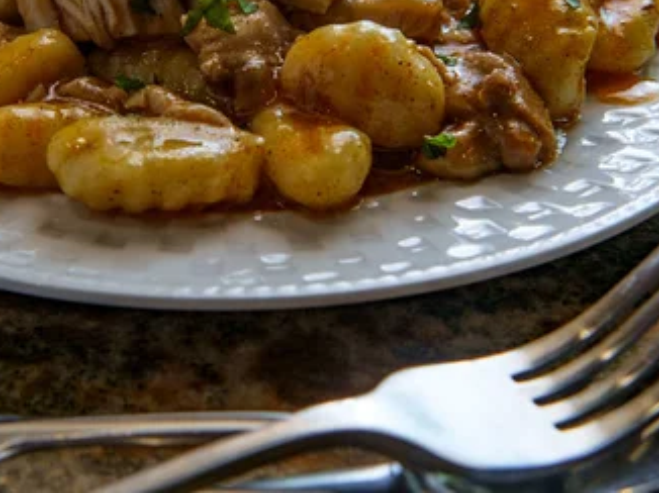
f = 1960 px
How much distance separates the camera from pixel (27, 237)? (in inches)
Approx. 14.9in

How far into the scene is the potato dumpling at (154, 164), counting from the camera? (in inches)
Approx. 15.0in

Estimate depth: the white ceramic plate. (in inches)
Approx. 14.8in

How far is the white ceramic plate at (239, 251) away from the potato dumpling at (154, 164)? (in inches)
Approx. 1.0in

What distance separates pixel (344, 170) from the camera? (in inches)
Approx. 15.2in

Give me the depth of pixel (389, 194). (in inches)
Approx. 15.6in

